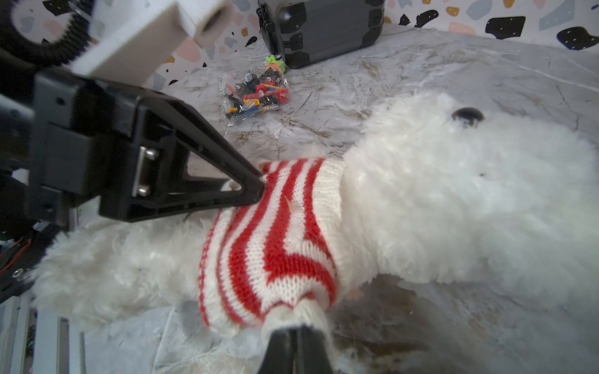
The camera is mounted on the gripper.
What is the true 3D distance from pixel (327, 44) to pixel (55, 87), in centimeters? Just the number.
43.6
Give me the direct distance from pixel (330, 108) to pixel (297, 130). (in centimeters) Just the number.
6.7
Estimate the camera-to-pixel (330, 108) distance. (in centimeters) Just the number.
34.1
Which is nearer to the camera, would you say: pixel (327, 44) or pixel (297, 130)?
pixel (297, 130)
